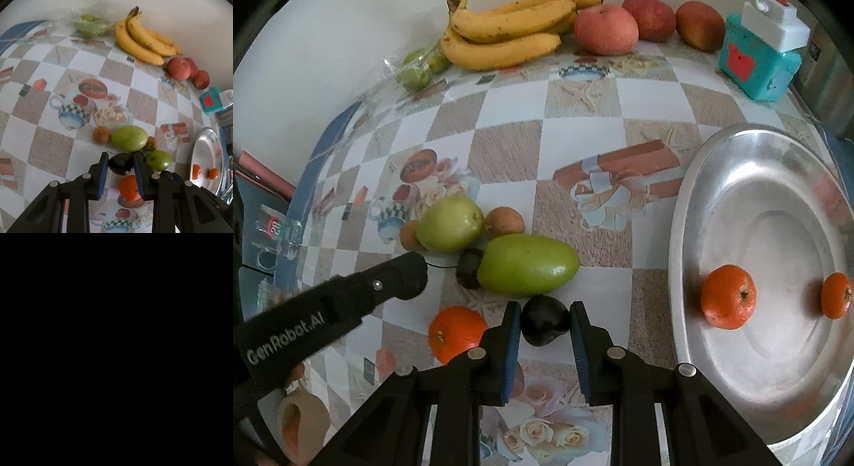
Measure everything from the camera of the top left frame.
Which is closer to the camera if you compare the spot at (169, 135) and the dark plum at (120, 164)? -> dark plum at (120, 164)
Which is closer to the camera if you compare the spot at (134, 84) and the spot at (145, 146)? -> spot at (145, 146)
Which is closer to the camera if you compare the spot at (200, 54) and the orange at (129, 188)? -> orange at (129, 188)
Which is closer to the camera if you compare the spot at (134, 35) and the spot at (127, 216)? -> spot at (127, 216)
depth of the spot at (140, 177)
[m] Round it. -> 0.08
